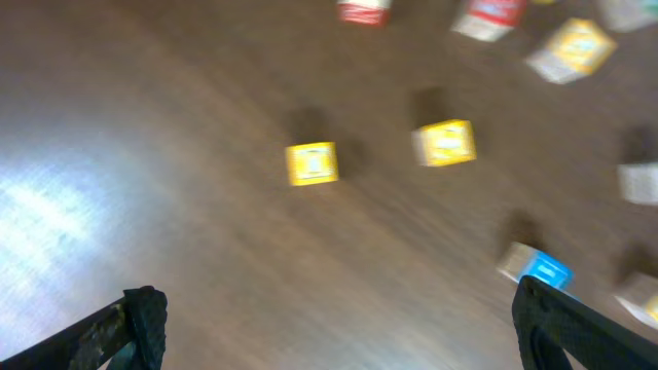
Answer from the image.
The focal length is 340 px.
Dragging the plain-faced cube at pixel 526,261 to the right in the image: toward the centre or away from the centre?
[a] toward the centre
[b] away from the centre
b
If this image were spun half a turn, would the gripper appear right of the wooden cube at pixel 579,47?
[a] no
[b] yes
b
Suppose the wooden cube at pixel 579,47 was the goal and the gripper had been traveling to the left as the camera sees it. Has it stopped short or overshot?
[a] overshot
[b] stopped short
a
Turn the image a quarter turn counterclockwise. Which of the wooden cube at pixel 579,47 or the plain-faced cube at pixel 526,261 would then be further left?
[a] the plain-faced cube
[b] the wooden cube
b
